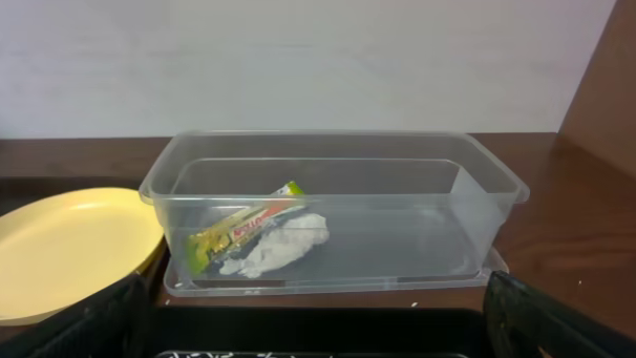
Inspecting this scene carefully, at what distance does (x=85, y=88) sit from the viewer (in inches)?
21.25

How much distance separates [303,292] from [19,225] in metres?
0.32

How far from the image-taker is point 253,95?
1.886 feet

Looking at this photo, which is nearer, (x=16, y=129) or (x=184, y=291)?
(x=184, y=291)

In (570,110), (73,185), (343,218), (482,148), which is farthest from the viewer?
(570,110)

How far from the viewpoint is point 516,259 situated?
0.36 m

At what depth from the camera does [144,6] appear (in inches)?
19.34

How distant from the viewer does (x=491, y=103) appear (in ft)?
2.07

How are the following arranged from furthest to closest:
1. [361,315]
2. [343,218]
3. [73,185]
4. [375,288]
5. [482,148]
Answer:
1. [73,185]
2. [482,148]
3. [375,288]
4. [343,218]
5. [361,315]

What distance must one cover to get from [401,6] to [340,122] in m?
0.21

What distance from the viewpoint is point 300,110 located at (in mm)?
598

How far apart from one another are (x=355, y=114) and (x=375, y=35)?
136mm

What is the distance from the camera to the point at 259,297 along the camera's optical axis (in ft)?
0.98

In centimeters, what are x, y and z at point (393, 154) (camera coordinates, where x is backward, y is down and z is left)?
(-38.8, -2.7, -8.5)

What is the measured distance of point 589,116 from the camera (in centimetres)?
61.6

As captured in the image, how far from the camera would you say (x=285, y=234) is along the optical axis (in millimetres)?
285

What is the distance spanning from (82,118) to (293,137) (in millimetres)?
423

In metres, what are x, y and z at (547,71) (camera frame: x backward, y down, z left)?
(-0.613, -0.191, -0.410)

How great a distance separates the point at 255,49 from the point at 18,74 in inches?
14.66

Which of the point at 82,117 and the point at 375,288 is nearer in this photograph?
the point at 375,288

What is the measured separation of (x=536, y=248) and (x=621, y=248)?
0.10 metres

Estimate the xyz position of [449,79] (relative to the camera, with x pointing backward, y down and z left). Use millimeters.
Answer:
(-599, -174, -230)
